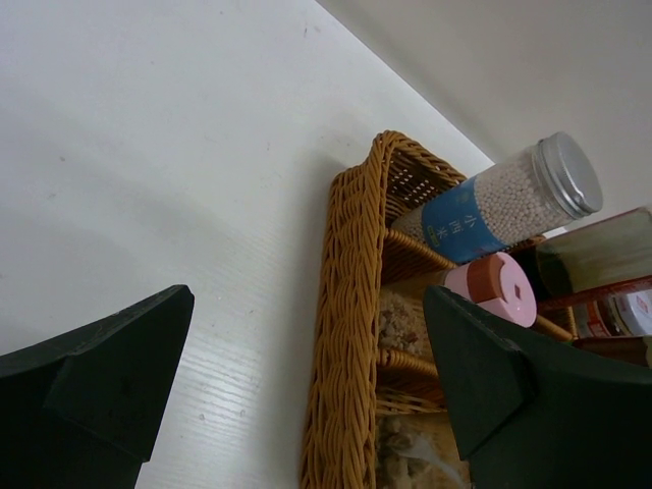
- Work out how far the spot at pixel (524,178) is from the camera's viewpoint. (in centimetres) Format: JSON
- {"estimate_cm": 25.5}
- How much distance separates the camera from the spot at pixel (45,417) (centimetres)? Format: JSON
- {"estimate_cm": 7.3}
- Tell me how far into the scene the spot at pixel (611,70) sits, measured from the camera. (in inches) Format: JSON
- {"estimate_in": 18.4}
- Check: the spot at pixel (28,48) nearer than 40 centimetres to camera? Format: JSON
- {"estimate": true}
